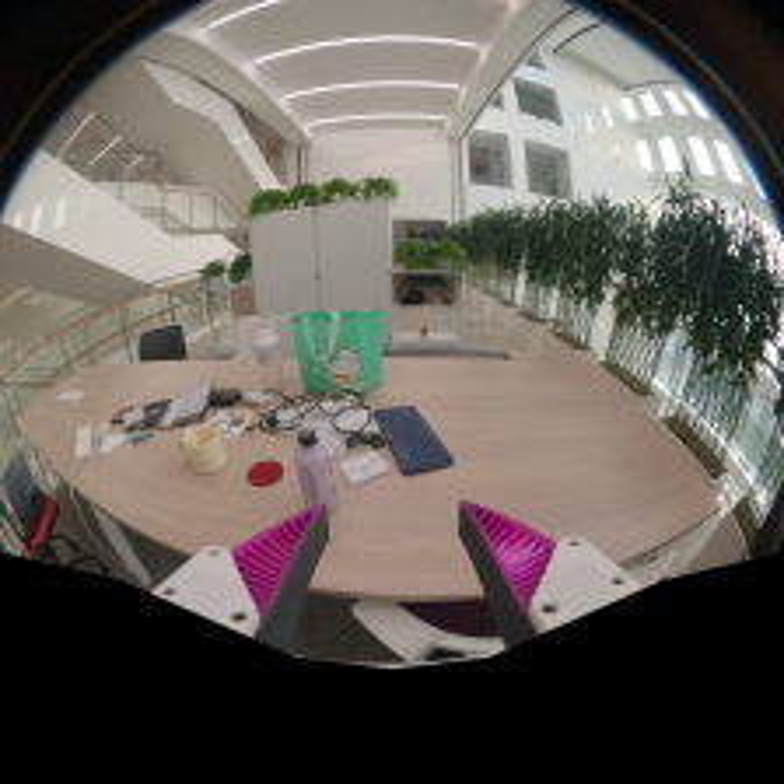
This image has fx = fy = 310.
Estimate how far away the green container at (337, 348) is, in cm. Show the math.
True size: about 23.1 cm
Opposite edges: (337, 313), (337, 386)
Apparent size = 386 - 313 = 73 px
Depth = focal length * true size / apparent size = 310 * 23.1 / 73 = 98.1 cm
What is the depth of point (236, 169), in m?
4.634
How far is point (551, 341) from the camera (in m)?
2.943
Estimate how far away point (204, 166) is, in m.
3.723
